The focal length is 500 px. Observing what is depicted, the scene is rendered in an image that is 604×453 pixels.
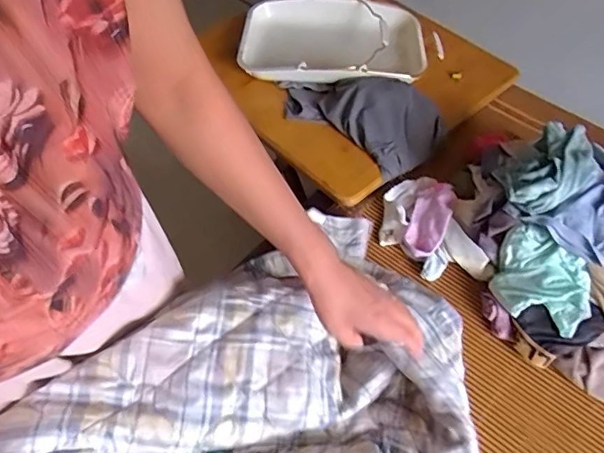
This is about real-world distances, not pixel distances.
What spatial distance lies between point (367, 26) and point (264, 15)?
9.09 inches

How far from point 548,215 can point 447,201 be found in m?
0.174

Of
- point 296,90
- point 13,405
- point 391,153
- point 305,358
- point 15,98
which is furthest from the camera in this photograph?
point 296,90

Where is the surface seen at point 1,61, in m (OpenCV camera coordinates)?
(-0.143, -0.079, 0.245)

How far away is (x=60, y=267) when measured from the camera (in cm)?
35.1

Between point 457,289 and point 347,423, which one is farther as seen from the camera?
point 457,289

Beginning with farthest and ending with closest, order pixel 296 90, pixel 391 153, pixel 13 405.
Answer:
pixel 296 90, pixel 391 153, pixel 13 405

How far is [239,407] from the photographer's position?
60.7cm

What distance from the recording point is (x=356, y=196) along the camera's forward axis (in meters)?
0.909

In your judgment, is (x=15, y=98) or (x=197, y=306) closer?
(x=15, y=98)

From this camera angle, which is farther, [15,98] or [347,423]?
[347,423]

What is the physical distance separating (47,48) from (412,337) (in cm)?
40.9

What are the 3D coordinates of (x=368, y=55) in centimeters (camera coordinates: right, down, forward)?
(13.2, -33.7, 99.0)

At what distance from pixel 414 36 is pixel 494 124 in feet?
0.867

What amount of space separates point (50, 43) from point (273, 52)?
84.8 cm

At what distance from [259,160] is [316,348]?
0.315 m

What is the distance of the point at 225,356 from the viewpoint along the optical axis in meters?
0.627

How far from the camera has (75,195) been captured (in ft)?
1.076

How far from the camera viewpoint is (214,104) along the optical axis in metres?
0.429

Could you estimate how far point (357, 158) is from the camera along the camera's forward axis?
0.942 metres

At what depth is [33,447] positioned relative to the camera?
0.523m

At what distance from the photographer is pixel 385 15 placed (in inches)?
42.72

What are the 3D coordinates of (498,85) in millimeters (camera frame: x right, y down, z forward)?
(409, -294, 1036)
